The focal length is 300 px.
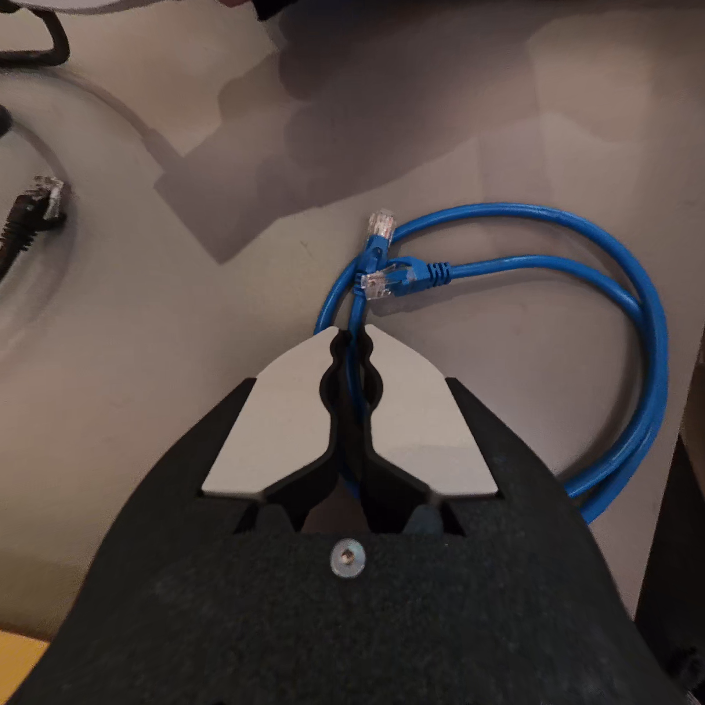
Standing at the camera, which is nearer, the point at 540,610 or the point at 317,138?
the point at 540,610

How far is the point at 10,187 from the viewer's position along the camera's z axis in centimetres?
15.8

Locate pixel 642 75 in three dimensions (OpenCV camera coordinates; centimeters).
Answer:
(15.0, -14.4, 15.4)

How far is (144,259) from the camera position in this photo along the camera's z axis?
0.152 m

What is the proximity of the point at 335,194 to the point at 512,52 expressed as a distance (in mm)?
122

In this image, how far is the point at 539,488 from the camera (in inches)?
2.49

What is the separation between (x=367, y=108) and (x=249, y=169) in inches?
2.76

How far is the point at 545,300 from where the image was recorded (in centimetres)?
14.5

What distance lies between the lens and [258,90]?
0.159 m

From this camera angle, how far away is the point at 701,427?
0.138m

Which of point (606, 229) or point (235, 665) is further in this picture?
point (606, 229)

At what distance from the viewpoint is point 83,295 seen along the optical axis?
0.151 metres

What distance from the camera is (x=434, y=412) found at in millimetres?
82

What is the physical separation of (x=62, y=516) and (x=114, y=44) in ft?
0.820

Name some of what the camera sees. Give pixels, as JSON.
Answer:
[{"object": "blue ethernet cord", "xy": [644, 343]}]

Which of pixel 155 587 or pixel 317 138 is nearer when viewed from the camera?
pixel 155 587

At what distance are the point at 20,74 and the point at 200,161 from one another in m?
0.116

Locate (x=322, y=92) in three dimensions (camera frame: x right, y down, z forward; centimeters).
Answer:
(-1.6, -13.9, 15.8)
